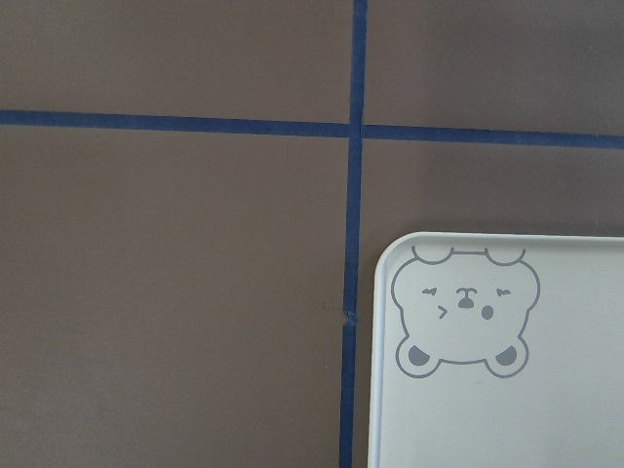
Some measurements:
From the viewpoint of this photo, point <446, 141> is 33.0 cm away.
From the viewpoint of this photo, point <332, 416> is 33.9 cm away.
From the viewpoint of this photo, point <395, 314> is 33.5 cm away.
